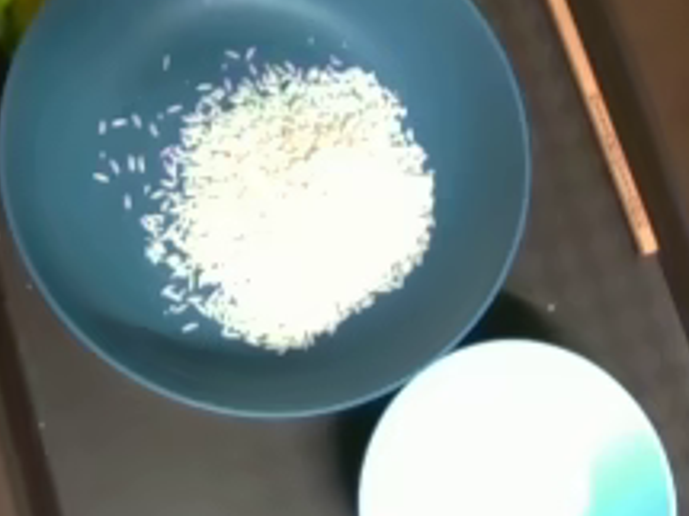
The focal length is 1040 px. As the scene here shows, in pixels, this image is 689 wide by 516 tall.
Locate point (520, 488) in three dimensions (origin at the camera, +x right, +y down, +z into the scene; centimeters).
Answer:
(6.9, 9.2, 43.6)

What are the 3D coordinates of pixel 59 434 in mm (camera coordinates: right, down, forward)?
(-112, 69, 399)

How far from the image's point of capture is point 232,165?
1.399ft

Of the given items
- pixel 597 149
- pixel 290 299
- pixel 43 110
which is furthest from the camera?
pixel 597 149

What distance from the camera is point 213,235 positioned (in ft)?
1.382

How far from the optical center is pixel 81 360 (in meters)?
0.405

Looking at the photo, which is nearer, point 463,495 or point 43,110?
point 43,110

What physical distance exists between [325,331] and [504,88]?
4.70 inches

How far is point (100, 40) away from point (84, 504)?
184 millimetres

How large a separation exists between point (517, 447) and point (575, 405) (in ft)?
0.100

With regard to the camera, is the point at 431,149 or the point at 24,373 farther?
the point at 431,149

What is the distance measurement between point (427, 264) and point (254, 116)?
0.093 meters

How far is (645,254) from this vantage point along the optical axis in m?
0.469

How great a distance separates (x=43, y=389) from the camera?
40.0 centimetres

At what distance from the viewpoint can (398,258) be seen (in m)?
0.435

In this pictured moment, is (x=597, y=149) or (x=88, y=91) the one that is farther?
(x=597, y=149)

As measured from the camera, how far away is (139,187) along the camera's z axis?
1.374 ft

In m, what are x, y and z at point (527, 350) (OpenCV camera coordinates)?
(0.066, 0.034, 0.403)

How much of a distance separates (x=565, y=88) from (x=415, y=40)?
8.0 cm

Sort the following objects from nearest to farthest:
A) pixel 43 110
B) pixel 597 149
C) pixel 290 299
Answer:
pixel 43 110 < pixel 290 299 < pixel 597 149

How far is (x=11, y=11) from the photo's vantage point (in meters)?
0.401

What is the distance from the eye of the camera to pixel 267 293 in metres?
0.422

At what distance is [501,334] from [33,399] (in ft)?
0.636
